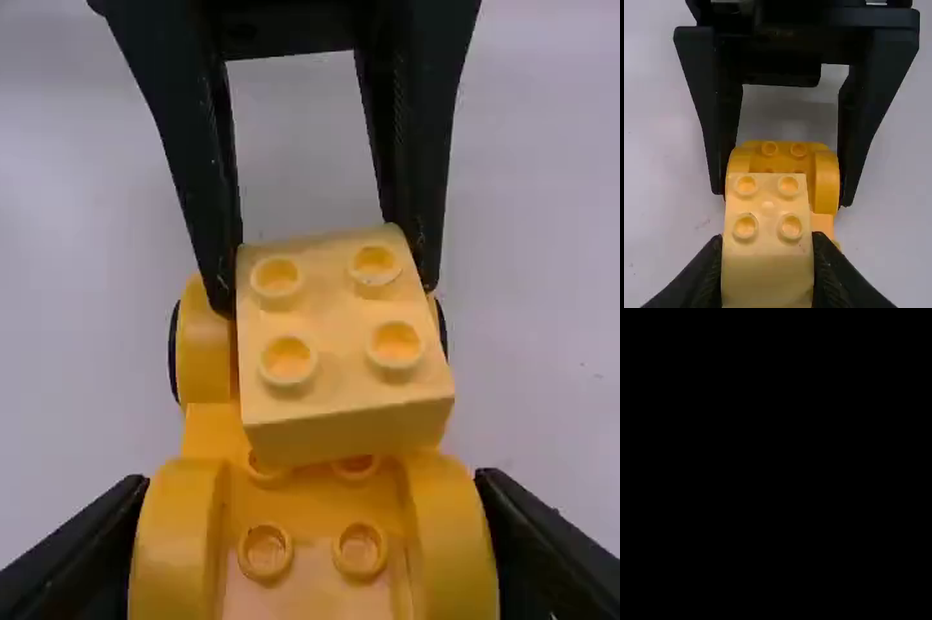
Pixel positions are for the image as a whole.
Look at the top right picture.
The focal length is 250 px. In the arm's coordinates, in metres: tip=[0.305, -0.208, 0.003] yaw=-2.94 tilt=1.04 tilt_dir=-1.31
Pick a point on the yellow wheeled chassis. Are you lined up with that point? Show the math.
Yellow wheeled chassis: at (782, 161)
Spot straight below the gripper: (768, 247)
Error right in the picture ≈ 0.006 m
Error up in the picture ≈ 0.045 m
Picture right, in the arm's axes = (cos(yaw), sin(yaw)) = (cos(-2.94), sin(-2.94)) = (-0.980, -0.200)
Picture up, in the arm's axes = (-sin(yaw), cos(yaw)) = (0.200, -0.980)
Move = error right × picture right + error up × picture up = 0.006 × (-0.980, -0.200) + 0.045 × (0.200, -0.980) = (0.003, -0.045) m
Goal = tip + move = (0.305, -0.208) + (0.003, -0.045) = (0.308, -0.253) m
Length of the move = √(0.003² + (-0.045)²) = 0.045 m
Lined up (within 0.02 m)? 0.045 ≥ 0.02, so no
